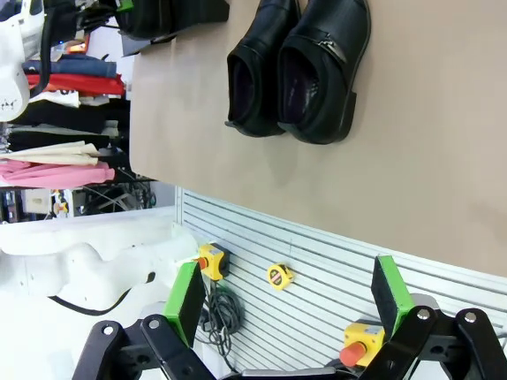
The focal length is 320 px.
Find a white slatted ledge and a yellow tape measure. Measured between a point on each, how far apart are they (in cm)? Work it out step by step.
White slatted ledge: at (295, 324), depth: about 71.6 cm
Yellow tape measure: at (279, 276), depth: about 71.5 cm
Difference across the image: about 13.4 cm
Depth difference = 71.6 - 71.5 = 0.1 cm
Straight-line distance = sqrt(difference across the image^2 + depth difference^2) = sqrt(13.4^2 + 0.1^2) = 13.4 cm
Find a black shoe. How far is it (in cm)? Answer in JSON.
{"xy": [322, 50], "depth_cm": 36.2}
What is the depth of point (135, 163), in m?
0.942
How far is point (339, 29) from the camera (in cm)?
36.9
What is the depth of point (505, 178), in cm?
29.9
